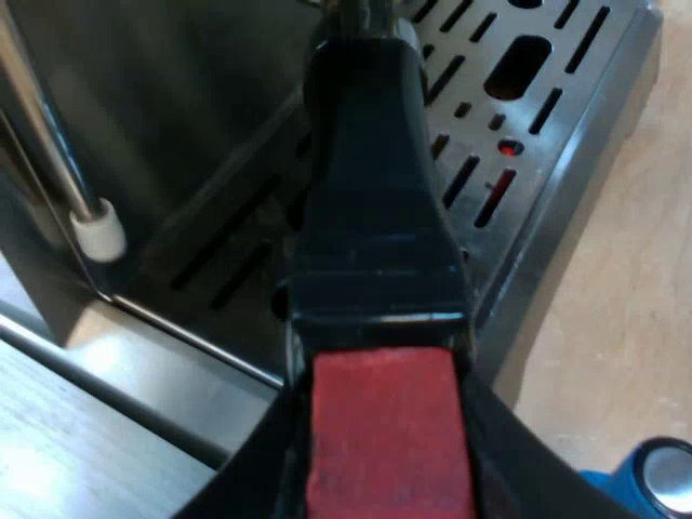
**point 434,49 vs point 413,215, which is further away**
point 434,49

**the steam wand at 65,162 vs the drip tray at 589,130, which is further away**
drip tray

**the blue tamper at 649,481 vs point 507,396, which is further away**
point 507,396

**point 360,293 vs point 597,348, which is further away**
point 597,348

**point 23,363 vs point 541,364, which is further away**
point 541,364

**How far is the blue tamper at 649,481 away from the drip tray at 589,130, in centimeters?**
15.9

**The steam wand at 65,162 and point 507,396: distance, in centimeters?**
15.9

